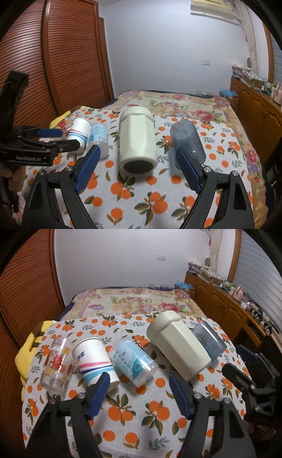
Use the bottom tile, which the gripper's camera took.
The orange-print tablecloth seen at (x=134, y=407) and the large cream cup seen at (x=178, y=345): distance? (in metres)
0.136 metres.
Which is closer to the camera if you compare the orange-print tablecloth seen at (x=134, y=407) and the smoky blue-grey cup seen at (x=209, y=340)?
The orange-print tablecloth.
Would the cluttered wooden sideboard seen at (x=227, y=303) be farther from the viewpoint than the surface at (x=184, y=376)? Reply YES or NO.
YES.
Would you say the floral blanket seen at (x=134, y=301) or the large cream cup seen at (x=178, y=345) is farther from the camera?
The floral blanket.
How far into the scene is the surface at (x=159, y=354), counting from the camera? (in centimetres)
25.1 centimetres.
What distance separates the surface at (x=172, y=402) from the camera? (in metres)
0.179 metres.
